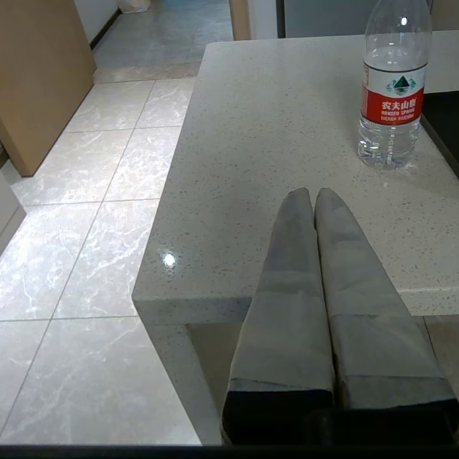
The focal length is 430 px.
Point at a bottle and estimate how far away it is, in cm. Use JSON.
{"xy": [396, 51], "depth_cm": 42.6}
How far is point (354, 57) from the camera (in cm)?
76.8
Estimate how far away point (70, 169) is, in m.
2.120
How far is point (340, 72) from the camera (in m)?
0.730
